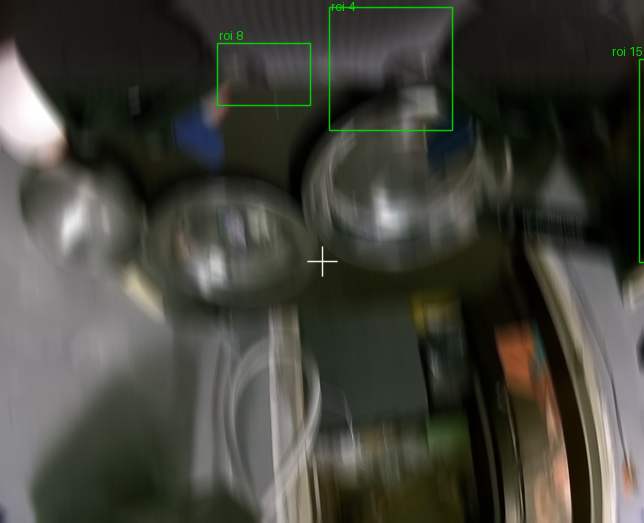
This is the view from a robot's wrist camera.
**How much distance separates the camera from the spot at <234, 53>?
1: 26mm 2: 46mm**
2

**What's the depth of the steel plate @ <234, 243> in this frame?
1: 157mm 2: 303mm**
2

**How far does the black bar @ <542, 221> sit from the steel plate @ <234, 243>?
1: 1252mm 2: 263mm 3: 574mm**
2

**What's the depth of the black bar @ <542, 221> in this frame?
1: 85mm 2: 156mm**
2

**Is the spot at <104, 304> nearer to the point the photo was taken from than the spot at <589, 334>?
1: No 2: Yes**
2

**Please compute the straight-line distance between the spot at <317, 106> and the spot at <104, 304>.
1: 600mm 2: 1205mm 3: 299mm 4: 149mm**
3

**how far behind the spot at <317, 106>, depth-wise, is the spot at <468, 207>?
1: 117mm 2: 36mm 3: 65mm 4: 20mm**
3

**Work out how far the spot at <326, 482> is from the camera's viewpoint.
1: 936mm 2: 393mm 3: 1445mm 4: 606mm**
3

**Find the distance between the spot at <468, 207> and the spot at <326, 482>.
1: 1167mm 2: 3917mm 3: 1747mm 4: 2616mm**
3

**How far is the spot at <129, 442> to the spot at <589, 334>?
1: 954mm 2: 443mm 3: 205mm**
1

